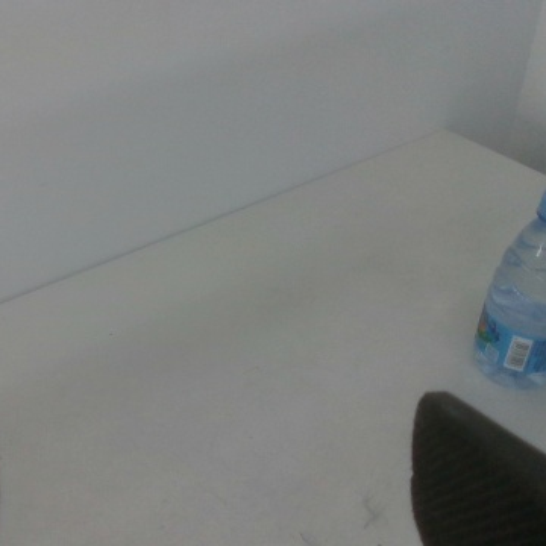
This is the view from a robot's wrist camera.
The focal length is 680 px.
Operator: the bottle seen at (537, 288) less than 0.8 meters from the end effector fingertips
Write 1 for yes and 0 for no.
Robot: 1
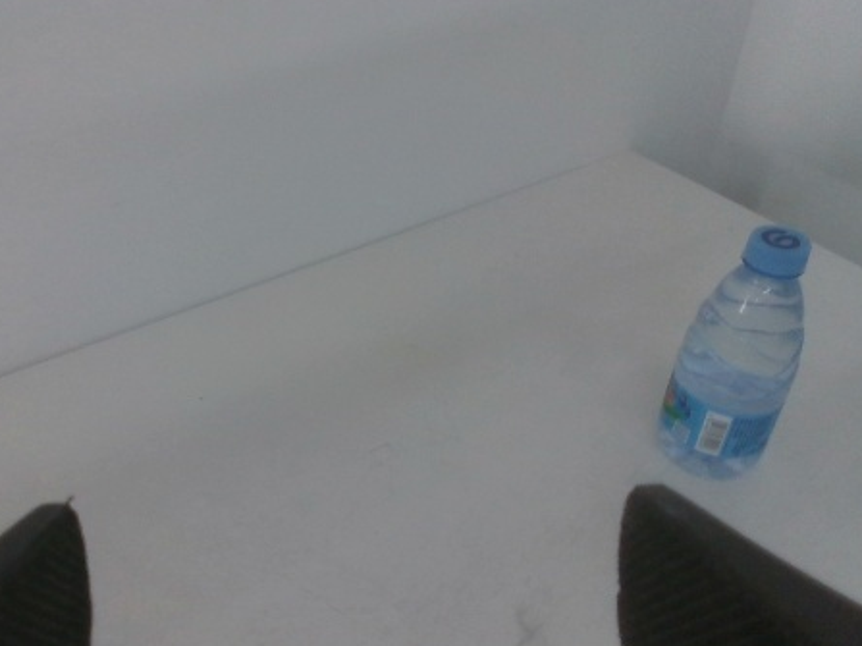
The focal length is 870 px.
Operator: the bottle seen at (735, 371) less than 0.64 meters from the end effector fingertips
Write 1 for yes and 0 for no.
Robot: 1
